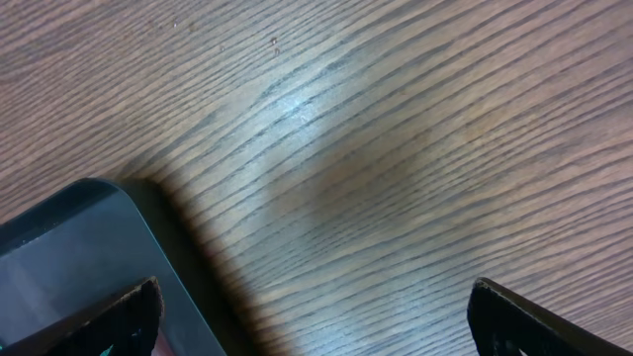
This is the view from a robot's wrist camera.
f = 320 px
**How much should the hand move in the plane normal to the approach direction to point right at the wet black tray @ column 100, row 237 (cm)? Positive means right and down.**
-14.6, 5.7

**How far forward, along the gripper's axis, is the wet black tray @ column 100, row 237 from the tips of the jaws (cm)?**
10.7

